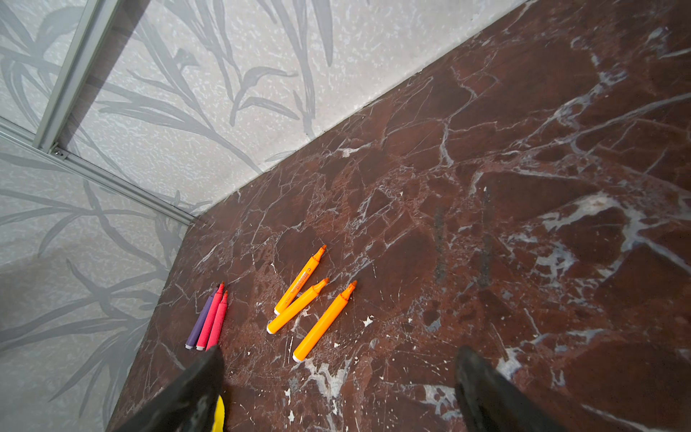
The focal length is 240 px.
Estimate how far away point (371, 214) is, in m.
0.359
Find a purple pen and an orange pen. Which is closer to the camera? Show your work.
Purple pen: at (193, 338), depth ~ 48.6 cm
Orange pen: at (339, 303), depth ~ 31.0 cm
Comparison: 31.0 < 48.6
Answer: orange pen
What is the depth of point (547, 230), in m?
0.221
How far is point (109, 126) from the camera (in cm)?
60.9
